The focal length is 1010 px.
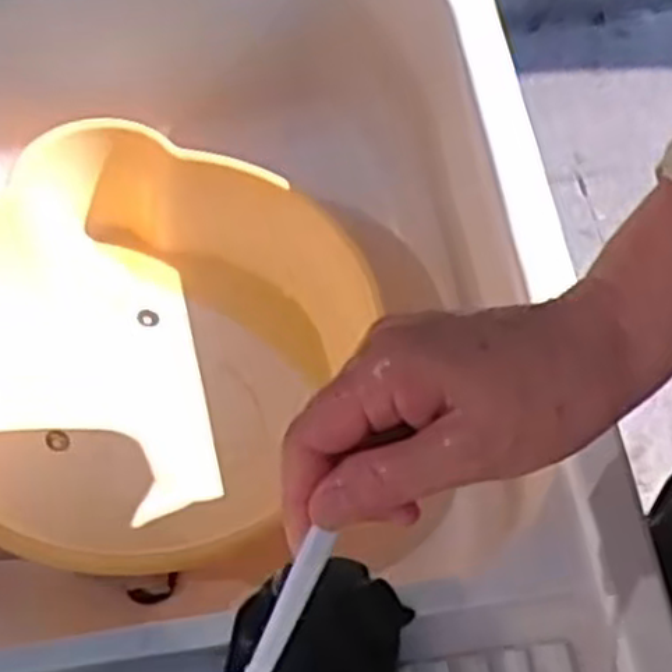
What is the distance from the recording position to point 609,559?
0.485 metres

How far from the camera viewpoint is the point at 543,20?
1900mm

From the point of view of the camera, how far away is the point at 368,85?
79.3 cm

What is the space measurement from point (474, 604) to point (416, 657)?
0.042m

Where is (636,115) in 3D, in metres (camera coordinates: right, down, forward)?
(0.521, -0.382, 1.822)

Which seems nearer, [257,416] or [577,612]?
[577,612]

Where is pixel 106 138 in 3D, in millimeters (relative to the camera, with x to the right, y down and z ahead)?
(-168, -144, 747)

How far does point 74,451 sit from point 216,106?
0.290 m

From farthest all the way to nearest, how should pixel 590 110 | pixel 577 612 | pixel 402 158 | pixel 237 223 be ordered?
pixel 590 110 → pixel 402 158 → pixel 237 223 → pixel 577 612

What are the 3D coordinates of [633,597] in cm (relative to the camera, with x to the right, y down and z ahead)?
(14.1, 12.4, 47.7)

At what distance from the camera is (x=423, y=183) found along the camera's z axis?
86.1 cm

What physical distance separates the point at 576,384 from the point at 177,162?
0.480 meters

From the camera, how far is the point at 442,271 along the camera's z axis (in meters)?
0.918

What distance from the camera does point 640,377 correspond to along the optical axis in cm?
33.3

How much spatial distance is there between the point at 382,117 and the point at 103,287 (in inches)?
10.15

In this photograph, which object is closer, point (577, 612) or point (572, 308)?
point (572, 308)

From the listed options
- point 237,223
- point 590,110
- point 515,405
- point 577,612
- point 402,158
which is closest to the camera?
point 515,405

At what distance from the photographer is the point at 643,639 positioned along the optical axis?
1.499 ft

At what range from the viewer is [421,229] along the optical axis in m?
0.888

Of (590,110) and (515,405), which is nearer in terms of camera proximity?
(515,405)

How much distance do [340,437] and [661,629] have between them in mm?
214

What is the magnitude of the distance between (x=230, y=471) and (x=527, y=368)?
0.399m

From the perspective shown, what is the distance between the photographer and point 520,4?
1851 millimetres
